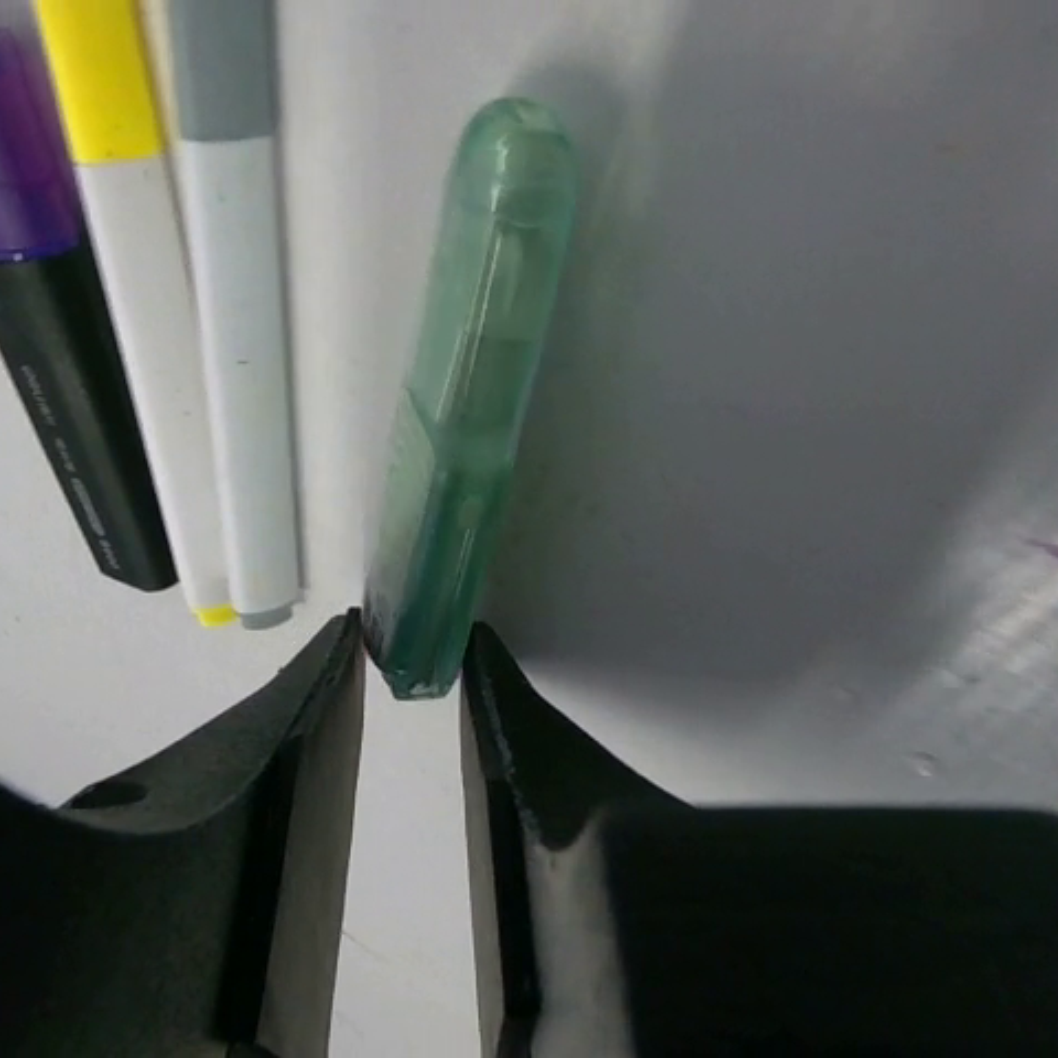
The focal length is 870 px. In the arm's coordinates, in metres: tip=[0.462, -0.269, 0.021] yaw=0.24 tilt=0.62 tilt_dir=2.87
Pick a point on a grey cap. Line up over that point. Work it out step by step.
Grey cap: at (223, 38)
Going straight down, the gripper lands at: (437, 615)
Offset right in the image ~ -0.028 m
Offset up in the image ~ 0.089 m
Image right, in the arm's axes = (cos(yaw), sin(yaw)) = (cos(0.24), sin(0.24)) = (0.971, 0.238)
Image up, in the arm's axes = (-sin(yaw), cos(yaw)) = (-0.238, 0.971)
Move = offset right * image right + offset up * image up = -0.028 * (0.971, 0.238) + 0.089 * (-0.238, 0.971) = (-0.048, 0.080) m
New position = tip + move = (0.462, -0.269) + (-0.048, 0.080) = (0.414, -0.189) m
Length of the move = sqrt((-0.048)**2 + 0.080**2) = 0.093 m
Lined up before the move (within 0.02 m)? 0.093 >= 0.02, so no
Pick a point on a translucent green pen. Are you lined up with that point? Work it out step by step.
Translucent green pen: at (508, 199)
Going straight down, the gripper lands at: (437, 615)
Offset right in the image ~ 0.018 m
Offset up in the image ~ 0.076 m
Image right, in the arm's axes = (cos(yaw), sin(yaw)) = (cos(0.24), sin(0.24)) = (0.971, 0.238)
Image up, in the arm's axes = (-sin(yaw), cos(yaw)) = (-0.238, 0.971)
Move = offset right * image right + offset up * image up = 0.018 * (0.971, 0.238) + 0.076 * (-0.238, 0.971) = (-0.001, 0.078) m
New position = tip + move = (0.462, -0.269) + (-0.001, 0.078) = (0.461, -0.191) m
Length of the move = sqrt((-0.001)**2 + 0.078**2) = 0.078 m
Lined up (within 0.02 m)? 0.078 >= 0.02, so no
